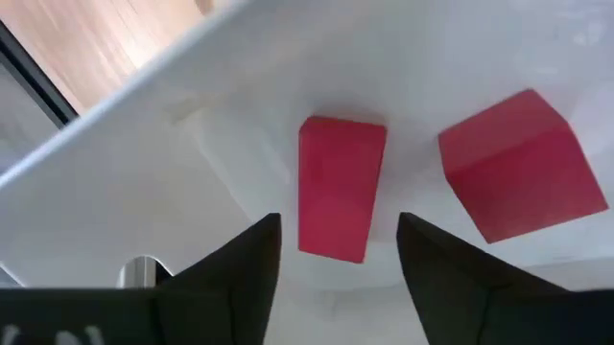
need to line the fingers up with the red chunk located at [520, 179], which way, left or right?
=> right
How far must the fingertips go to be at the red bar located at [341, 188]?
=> 1.5 centimetres
